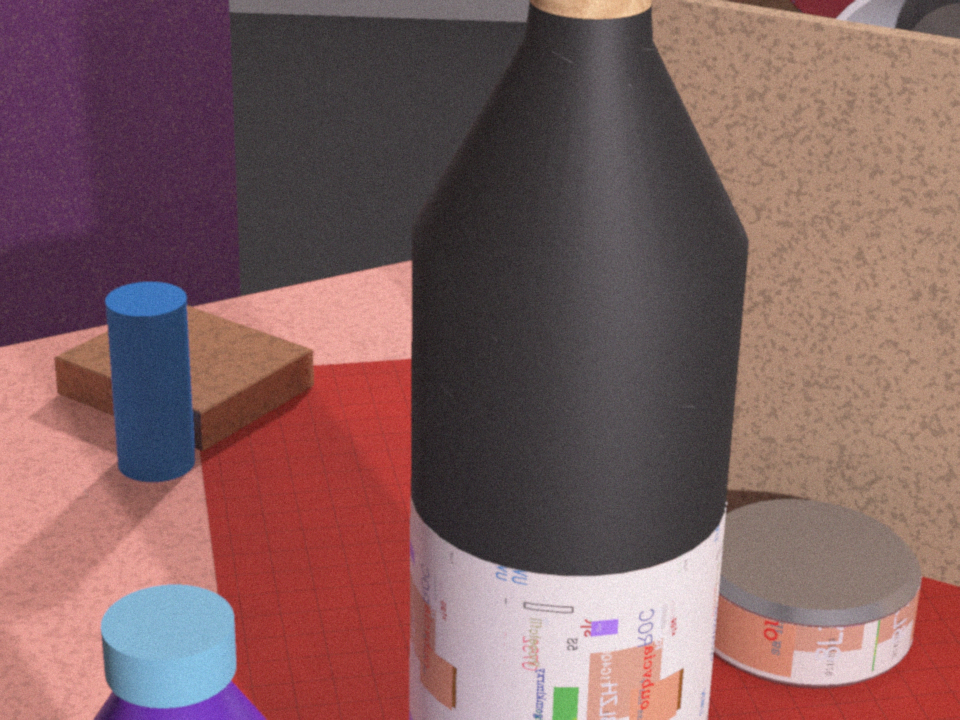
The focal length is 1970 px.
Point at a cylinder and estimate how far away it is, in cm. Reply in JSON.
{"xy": [151, 381], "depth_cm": 82.8}
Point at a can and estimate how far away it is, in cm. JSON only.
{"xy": [814, 594], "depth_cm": 72.0}
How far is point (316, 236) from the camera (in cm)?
315.7
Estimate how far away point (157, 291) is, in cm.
83.6
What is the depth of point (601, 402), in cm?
48.8
